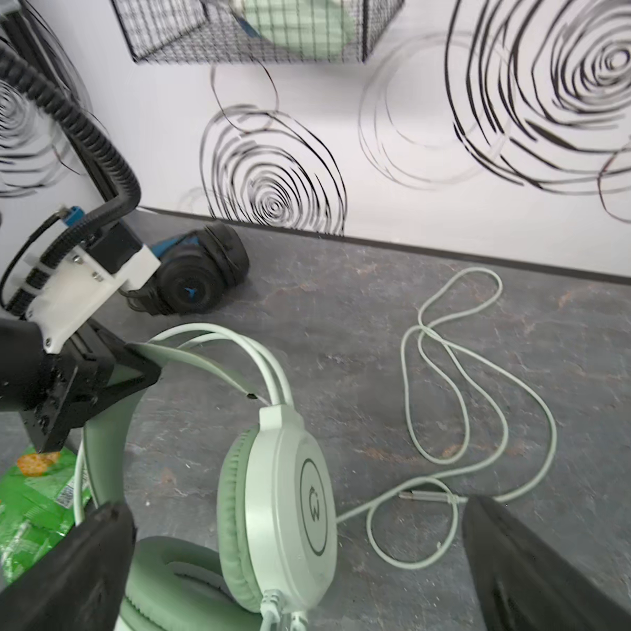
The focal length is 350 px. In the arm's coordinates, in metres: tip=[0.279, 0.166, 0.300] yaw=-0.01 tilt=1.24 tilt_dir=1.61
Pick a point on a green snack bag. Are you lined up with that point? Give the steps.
Green snack bag: at (19, 522)
Spot straight below the gripper: (343, 627)
Offset right in the picture ≈ -0.311 m
Offset up in the picture ≈ 0.077 m
Picture right, in the arm's axes = (cos(yaw), sin(yaw)) = (cos(-0.01), sin(-0.01)) = (1.000, -0.010)
Picture up, in the arm's axes = (-sin(yaw), cos(yaw)) = (0.010, 1.000)
Move = offset right * picture right + offset up * picture up = -0.311 * (1.000, -0.010) + 0.077 * (0.010, 1.000) = (-0.310, 0.080) m
Target = tip + move = (0.279, 0.166) + (-0.310, 0.080) = (-0.031, 0.246) m
Distance to move = sqrt((-0.310)^2 + 0.080^2) = 0.320 m
Lined up (within 0.02 m)? 0.320 >= 0.02, so no
